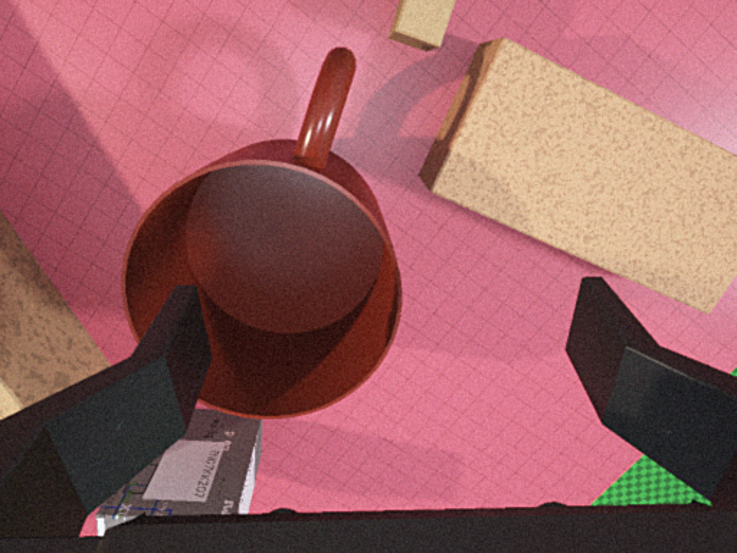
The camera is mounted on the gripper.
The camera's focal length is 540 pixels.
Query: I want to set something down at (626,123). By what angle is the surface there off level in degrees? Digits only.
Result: 0
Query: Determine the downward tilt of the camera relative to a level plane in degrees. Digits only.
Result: 70
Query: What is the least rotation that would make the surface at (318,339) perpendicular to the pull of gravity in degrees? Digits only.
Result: 89
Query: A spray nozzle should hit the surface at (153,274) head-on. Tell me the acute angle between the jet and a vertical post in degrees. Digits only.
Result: 89
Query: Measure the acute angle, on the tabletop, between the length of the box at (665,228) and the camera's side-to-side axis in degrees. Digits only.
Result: 24
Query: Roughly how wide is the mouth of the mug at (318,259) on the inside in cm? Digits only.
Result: 8.1
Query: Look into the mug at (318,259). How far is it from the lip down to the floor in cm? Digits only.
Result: 6.0
